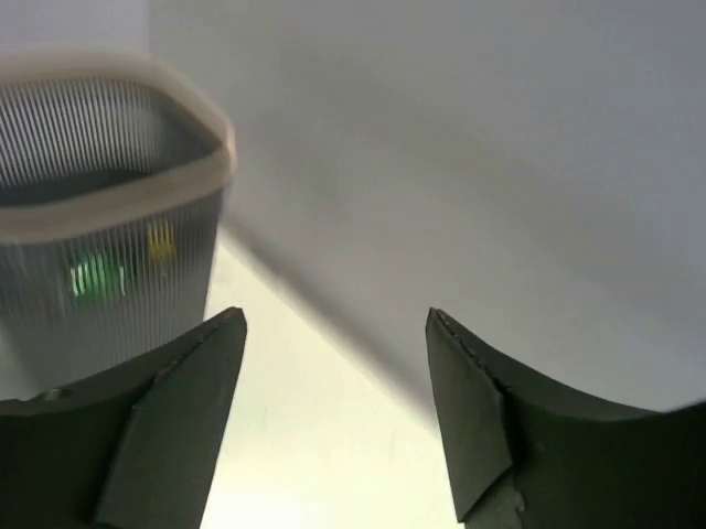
Input: Hey, which is nearer the camera, the point at (383, 441) or the point at (680, 374)?
Output: point at (680, 374)
Input: What depth would a depth sensor at the camera report for the point at (250, 417), in centimeters? Digits only.
Output: 56.5
Input: What depth does the camera see the point at (72, 288) at, in centimeters? Digits only.
Output: 34.7
Input: Which of these two is further from the camera: the point at (435, 60), the point at (164, 32)?
Output: point at (164, 32)
Input: Please report the distance between the lens and the point at (459, 65). In centimeters, please. Digits only.
Output: 42.5
Input: Could you work out the distance between the point at (435, 60) and the point at (459, 65), in centimeters? Digits only.
Output: 2.8
